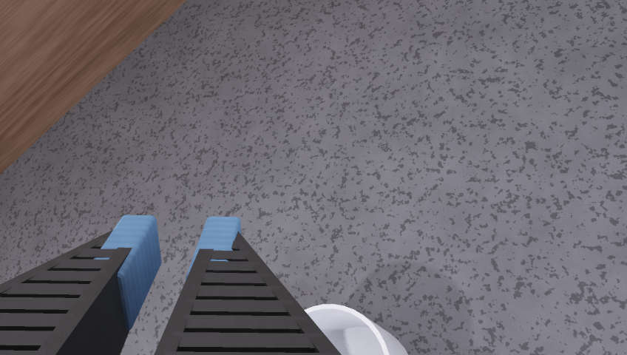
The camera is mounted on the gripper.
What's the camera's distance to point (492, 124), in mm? 421
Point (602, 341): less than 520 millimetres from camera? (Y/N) Y.
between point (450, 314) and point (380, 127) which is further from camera point (380, 127)
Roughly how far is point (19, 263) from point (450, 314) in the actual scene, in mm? 507
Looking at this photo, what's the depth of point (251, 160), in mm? 507
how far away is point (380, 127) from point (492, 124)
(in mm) 103
